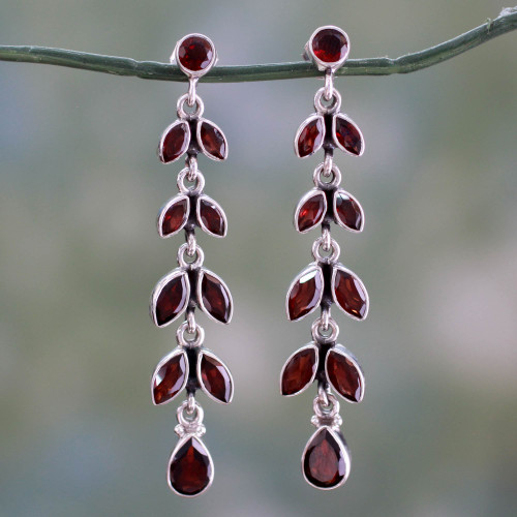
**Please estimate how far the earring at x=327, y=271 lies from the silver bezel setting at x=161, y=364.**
About 2.6 centimetres apart.

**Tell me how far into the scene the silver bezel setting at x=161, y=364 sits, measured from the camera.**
Depth: 17.6 centimetres.

